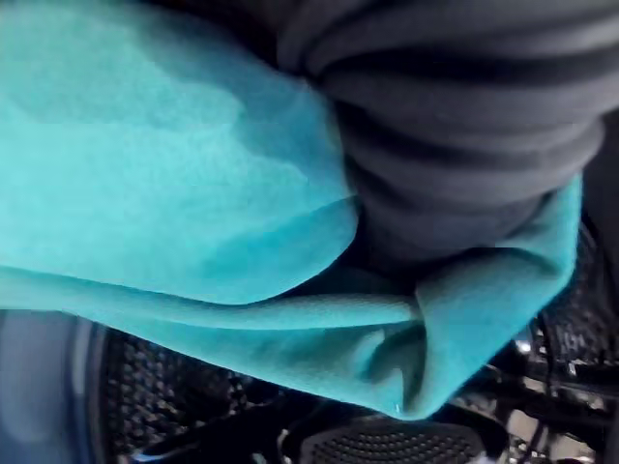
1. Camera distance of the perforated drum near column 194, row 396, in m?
It's roughly 0.11 m from the lens.
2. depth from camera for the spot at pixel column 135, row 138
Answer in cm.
About 8 cm.
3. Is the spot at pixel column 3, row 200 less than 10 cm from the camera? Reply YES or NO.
YES
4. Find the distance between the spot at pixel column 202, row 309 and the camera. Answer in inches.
Looks like 3 in.
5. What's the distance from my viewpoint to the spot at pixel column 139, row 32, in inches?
Maybe 3 in.
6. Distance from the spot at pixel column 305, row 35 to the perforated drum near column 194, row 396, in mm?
Around 121 mm, point to point.
